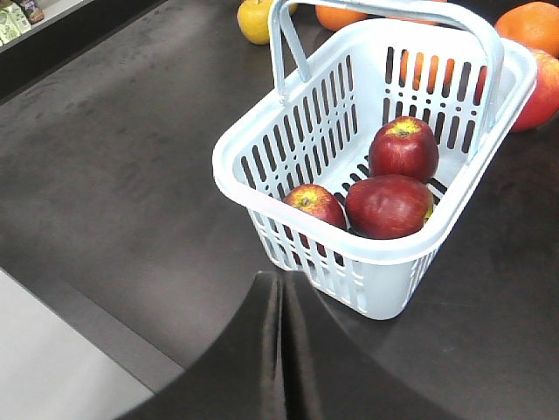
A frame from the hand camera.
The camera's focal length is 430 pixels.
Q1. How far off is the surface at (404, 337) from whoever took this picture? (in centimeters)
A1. The depth is 37.9 cm.

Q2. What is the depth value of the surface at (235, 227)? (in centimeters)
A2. It's about 49.8 cm away.

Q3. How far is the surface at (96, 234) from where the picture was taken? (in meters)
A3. The depth is 0.508 m.

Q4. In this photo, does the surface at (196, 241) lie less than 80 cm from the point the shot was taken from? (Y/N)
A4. Y

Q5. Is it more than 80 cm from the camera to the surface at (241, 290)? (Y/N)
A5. N

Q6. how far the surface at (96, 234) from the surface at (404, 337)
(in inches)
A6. About 14.0 in, straight-line.

